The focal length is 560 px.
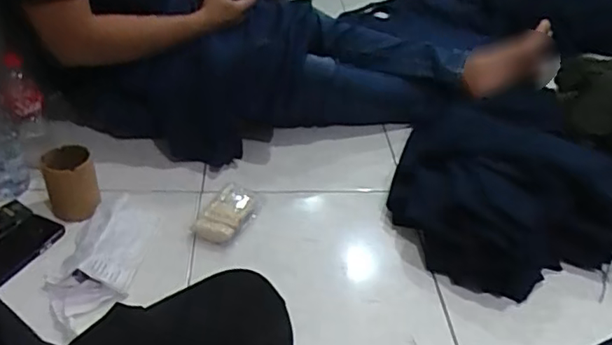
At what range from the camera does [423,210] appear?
3.201 feet

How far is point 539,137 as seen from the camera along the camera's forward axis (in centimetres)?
109.5

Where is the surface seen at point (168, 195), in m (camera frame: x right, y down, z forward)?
(-0.253, 0.043, 1.031)

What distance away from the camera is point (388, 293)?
2.948 feet

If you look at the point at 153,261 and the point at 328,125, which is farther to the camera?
the point at 328,125

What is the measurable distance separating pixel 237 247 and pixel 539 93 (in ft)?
2.63

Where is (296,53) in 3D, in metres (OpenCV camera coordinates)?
(-0.020, -0.256, 1.207)

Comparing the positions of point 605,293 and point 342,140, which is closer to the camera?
point 605,293

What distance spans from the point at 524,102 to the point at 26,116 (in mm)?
1013

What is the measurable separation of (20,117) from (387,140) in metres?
0.72

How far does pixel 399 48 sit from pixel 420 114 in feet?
0.53

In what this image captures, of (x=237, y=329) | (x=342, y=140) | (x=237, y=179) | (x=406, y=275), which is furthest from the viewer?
(x=342, y=140)

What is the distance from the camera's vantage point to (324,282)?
915mm

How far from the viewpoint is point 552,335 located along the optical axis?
2.704ft

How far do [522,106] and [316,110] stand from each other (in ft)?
1.46

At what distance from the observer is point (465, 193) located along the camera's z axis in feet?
3.06

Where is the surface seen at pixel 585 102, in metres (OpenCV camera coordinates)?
(0.585, -0.146, 1.173)

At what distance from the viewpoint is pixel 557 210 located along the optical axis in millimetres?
939

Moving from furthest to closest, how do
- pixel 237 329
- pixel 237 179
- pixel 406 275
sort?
pixel 237 179, pixel 406 275, pixel 237 329

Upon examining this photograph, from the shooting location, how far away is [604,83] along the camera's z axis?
1.24 meters

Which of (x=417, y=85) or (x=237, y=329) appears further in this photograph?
(x=417, y=85)

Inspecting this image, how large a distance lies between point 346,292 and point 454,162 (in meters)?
0.29

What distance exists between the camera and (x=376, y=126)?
125.7 cm
